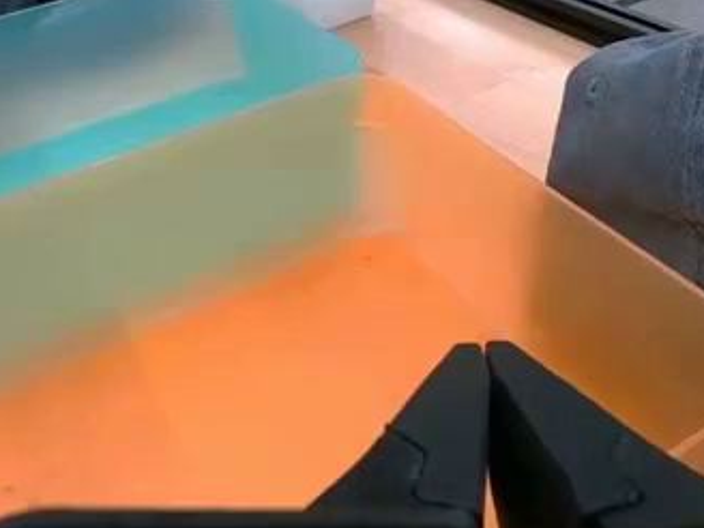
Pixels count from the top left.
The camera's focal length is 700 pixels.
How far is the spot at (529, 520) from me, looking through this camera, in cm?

7.4 centimeters.

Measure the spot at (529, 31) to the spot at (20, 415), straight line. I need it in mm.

347 millimeters.

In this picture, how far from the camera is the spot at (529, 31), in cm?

42.3 centimeters.

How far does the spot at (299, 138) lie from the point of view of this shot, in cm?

26.4 centimeters.

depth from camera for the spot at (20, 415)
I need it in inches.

9.7 inches.

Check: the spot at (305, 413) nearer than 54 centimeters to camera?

Yep.

